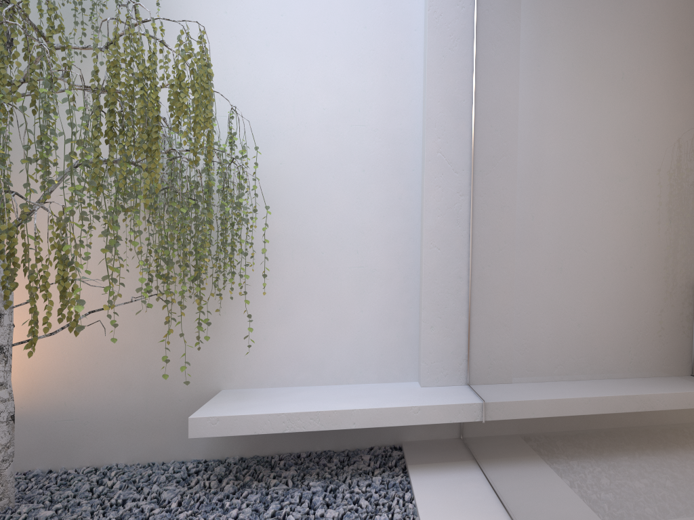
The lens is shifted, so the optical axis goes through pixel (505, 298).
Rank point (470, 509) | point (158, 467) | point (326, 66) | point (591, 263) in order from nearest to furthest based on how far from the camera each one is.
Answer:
1. point (591, 263)
2. point (470, 509)
3. point (158, 467)
4. point (326, 66)

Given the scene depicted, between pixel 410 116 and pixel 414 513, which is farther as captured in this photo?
pixel 410 116

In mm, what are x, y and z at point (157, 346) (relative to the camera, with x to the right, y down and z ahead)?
(-2029, 278, 3313)

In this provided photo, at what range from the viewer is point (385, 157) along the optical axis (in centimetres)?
358

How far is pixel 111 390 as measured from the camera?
10.7ft

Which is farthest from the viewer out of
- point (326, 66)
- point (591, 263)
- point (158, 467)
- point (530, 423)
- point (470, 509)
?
point (326, 66)

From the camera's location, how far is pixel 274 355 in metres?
3.47

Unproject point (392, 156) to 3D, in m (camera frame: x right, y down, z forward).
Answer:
(-0.74, -0.90, 3.59)

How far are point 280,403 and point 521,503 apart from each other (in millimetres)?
1482

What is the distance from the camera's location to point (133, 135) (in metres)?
2.30

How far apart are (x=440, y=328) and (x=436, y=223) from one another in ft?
2.12

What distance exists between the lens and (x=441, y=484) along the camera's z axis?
2.93 metres

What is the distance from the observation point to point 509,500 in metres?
2.53

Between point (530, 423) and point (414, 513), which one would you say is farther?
point (414, 513)

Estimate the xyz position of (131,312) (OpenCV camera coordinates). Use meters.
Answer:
(-2.16, 0.08, 3.27)

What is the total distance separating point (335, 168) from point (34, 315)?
1.85 metres

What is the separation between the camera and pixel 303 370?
11.5ft

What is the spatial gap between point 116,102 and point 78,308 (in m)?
0.86

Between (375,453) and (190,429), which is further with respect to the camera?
(375,453)

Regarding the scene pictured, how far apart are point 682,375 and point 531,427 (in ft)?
3.70

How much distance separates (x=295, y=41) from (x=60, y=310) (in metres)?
2.12

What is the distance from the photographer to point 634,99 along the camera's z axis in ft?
4.64

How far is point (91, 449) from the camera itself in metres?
3.25
